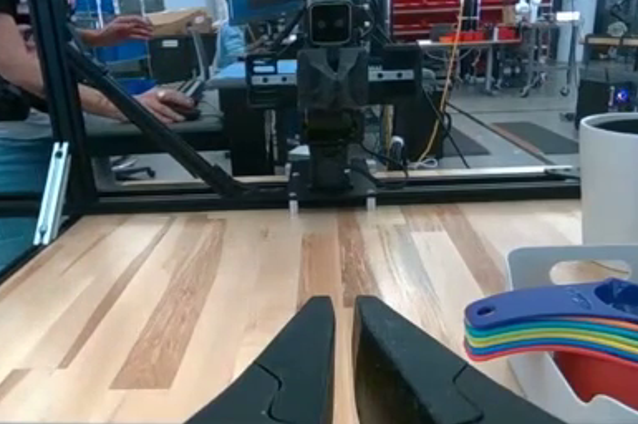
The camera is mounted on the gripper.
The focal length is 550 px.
Measured along the approach axis, the fingertips are short of the blue handle at pixel (620, 300) by 20.0 cm.
To grasp the blue handle at pixel (620, 300), the jaws have to slide right.
